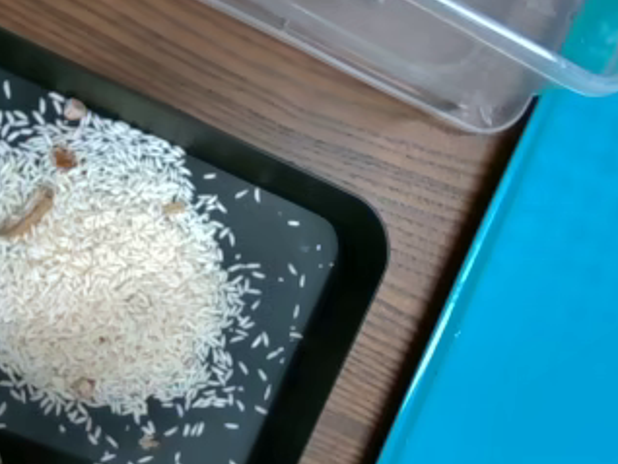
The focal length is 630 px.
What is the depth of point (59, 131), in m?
0.268
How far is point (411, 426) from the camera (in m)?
0.313
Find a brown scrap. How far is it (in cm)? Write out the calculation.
Location: (16, 224)
Opposite edges: (6, 235), (53, 191)
Span in the image = sqrt((53 - 6)^2 + (235 - 191)^2) = 64 px
True span: about 2.7 cm
Depth = focal length * true span / span in the image = 630 * 2.7 / 64 = 26.6 cm
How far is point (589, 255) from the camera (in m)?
0.318
